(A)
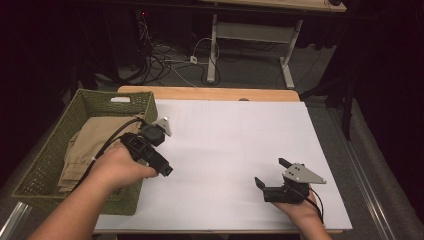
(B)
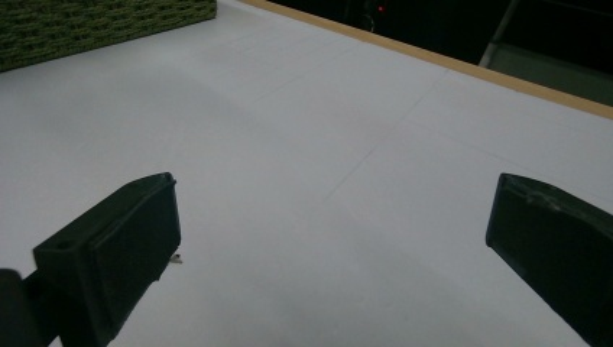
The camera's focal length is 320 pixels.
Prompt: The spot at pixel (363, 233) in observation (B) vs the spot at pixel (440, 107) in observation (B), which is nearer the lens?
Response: spot at pixel (363, 233) in observation (B)

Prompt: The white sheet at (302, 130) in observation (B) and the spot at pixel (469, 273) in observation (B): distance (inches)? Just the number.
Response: 6.4

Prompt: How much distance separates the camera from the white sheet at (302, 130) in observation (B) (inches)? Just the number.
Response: 10.7

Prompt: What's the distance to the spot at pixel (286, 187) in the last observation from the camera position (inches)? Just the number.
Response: 8.7

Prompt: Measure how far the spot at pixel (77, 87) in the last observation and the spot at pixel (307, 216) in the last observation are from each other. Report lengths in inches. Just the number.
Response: 10.1

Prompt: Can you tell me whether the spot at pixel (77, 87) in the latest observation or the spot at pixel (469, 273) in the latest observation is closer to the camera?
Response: spot at pixel (469, 273) in the latest observation

